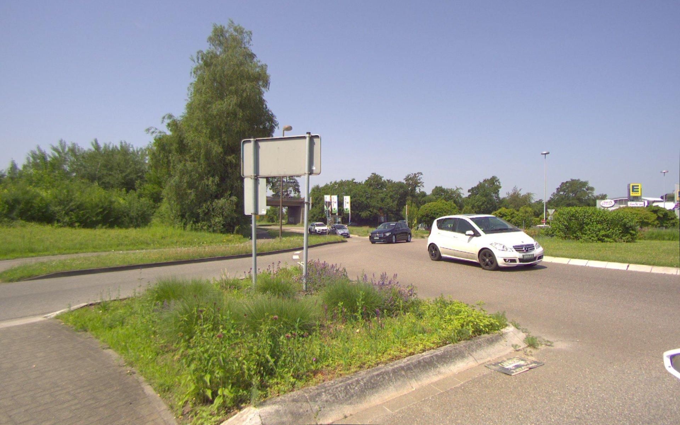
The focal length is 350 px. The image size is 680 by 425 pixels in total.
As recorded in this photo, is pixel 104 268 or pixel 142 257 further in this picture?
pixel 142 257

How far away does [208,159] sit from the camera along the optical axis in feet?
98.4

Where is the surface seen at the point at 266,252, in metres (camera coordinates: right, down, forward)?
(-3.56, 1.67, 16.30)

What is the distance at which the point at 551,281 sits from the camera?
25.6ft

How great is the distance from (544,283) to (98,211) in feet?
92.7

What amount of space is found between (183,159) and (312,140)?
26003mm

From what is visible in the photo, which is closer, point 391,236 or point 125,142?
point 391,236

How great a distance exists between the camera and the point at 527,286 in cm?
748

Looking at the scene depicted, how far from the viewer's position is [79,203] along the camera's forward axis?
23.8m

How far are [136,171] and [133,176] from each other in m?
1.24

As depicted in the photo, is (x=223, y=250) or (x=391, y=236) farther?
(x=391, y=236)

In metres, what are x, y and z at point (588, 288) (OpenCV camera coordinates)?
(5.02, 1.45, 7.12)

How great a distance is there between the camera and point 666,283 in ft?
24.1

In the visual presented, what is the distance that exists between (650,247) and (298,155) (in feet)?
43.8

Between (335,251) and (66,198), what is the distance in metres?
20.0

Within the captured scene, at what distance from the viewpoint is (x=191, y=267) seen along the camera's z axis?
430 inches

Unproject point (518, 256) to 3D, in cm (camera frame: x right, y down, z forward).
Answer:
(517, 117, 1024)

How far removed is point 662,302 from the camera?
5948mm

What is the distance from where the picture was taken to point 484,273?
907cm

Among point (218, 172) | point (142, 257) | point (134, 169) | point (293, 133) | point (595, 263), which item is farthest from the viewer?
point (134, 169)

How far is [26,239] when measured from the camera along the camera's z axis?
1661 centimetres

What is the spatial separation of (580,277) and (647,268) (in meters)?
2.93

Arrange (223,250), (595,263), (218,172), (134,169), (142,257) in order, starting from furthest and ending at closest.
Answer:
(134,169)
(218,172)
(223,250)
(142,257)
(595,263)
